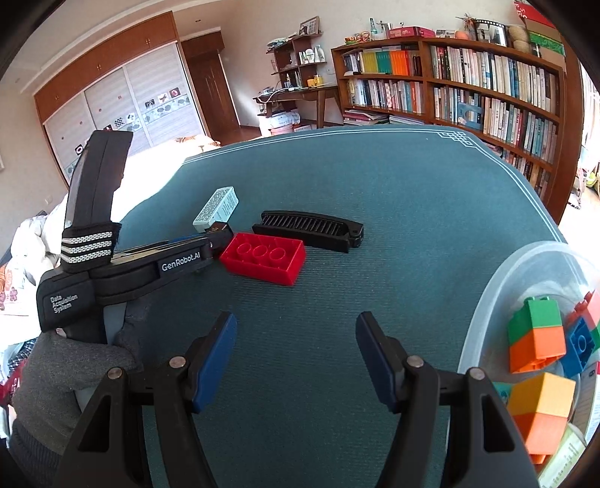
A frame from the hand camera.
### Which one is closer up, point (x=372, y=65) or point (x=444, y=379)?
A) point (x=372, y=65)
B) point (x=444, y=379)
B)

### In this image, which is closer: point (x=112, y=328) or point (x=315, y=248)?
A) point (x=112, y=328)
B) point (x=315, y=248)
A)

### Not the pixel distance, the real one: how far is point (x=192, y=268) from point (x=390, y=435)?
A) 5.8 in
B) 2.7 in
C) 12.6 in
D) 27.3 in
A)

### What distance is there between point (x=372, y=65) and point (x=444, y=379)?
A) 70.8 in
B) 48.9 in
A)

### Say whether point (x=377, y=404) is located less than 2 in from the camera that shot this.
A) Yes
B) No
B)

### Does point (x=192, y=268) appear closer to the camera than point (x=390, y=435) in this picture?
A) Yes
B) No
B)

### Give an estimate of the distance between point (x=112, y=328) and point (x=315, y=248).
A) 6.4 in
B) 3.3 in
A)

